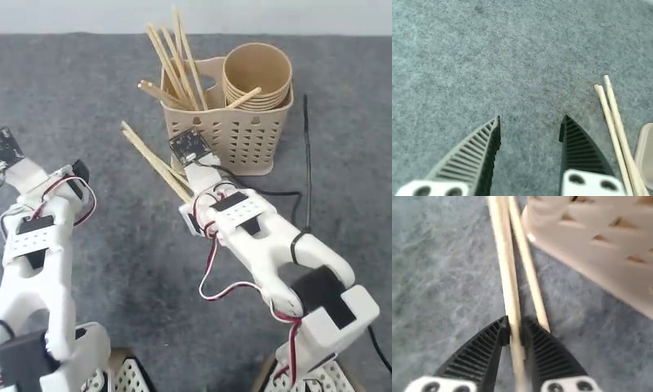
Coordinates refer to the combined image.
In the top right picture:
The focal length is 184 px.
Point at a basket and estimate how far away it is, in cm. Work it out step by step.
Position in the image: (645, 155)
Edge pixels: (643, 125), (643, 180)
Size in the image = 180 − 125 = 55 px
Physical size ≈ 5.6 cm
Depth = focal length × physical size / size in the image = 184 × 5.6 / 55 = 18.7 cm
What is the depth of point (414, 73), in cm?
15.7
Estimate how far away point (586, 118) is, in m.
0.185
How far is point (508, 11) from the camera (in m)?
0.202
